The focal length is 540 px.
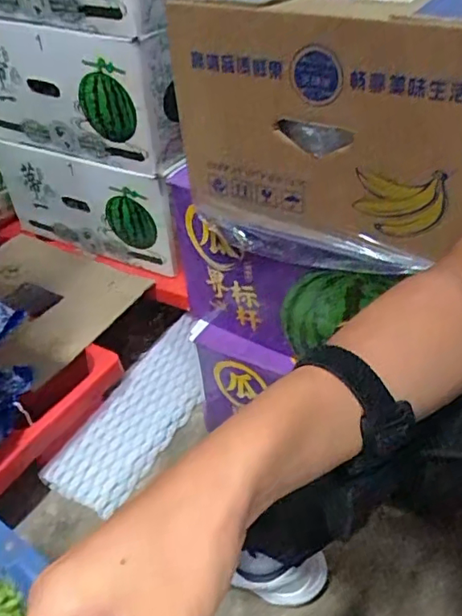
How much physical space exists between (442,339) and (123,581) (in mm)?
226

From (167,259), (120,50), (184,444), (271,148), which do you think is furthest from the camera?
(167,259)

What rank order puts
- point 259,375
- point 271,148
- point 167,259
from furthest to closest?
point 167,259 → point 259,375 → point 271,148

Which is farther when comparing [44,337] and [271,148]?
[44,337]

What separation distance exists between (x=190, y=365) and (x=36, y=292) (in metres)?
0.35

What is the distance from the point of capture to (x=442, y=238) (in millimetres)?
523

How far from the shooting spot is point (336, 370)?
302mm

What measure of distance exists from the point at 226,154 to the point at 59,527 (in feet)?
2.15

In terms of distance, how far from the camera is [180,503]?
0.23 metres

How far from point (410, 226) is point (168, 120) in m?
0.62

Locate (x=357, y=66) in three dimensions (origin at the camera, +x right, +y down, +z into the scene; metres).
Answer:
(0.109, -0.209, 0.464)

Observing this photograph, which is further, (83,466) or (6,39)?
(6,39)

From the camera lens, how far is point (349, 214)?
553 mm

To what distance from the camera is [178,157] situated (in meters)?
1.05

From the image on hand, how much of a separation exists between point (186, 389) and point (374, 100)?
71.9 centimetres

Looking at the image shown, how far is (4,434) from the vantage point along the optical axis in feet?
2.72

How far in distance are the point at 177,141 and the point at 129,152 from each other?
0.319 feet

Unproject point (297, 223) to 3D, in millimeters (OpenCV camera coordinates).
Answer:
(74, -92, 592)

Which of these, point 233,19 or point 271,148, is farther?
point 271,148

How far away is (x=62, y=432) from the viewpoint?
0.93 m

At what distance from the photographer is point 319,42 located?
1.534 ft

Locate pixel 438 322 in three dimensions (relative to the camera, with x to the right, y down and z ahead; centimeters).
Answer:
(13.1, 0.9, 33.4)

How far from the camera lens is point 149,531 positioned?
0.23m
